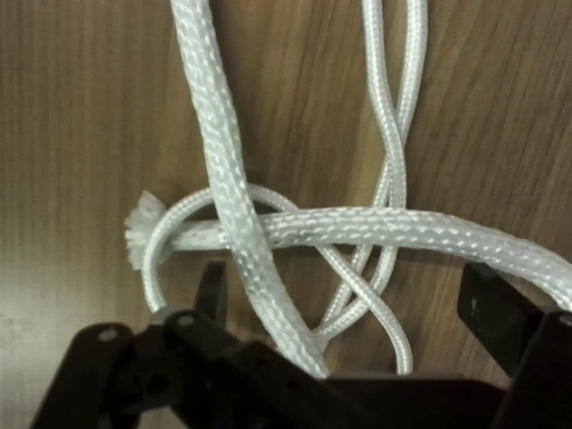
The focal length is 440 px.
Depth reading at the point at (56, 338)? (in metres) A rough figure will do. Approx. 0.19 meters
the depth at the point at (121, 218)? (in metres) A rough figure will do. Approx. 0.17 meters
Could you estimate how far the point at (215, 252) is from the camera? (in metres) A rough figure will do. Approx. 0.18 meters
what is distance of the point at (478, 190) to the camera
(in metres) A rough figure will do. Approx. 0.18 meters
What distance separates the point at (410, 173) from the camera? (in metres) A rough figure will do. Approx. 0.17 meters
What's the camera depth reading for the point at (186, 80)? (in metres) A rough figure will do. Approx. 0.16 meters
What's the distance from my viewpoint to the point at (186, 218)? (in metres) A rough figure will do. Approx. 0.17 meters
